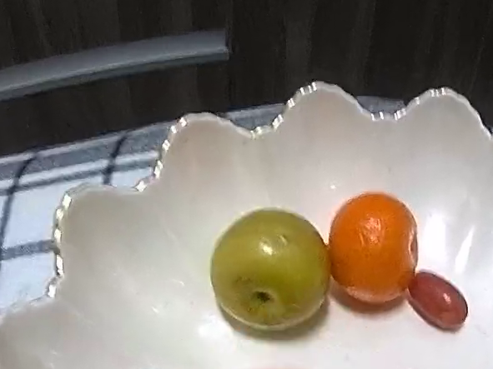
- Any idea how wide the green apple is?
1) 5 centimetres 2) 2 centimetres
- 1
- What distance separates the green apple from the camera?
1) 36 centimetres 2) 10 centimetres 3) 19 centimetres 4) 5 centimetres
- 3
